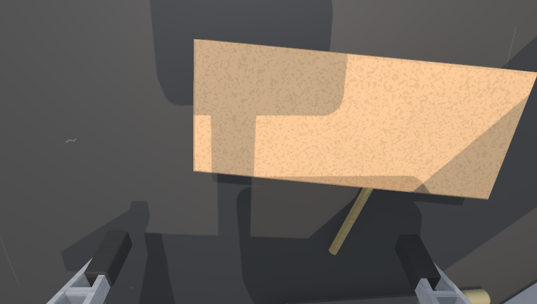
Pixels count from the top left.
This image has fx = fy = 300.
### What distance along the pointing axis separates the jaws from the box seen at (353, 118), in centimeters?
around 1.0 cm

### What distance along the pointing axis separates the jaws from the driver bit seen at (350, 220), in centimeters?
around 1.6 cm

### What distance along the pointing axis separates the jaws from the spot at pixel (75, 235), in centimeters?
around 2.0 cm

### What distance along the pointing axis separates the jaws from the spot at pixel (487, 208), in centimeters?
around 1.9 cm

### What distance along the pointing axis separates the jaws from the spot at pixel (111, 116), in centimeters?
around 3.3 cm

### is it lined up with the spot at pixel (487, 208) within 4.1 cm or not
nope

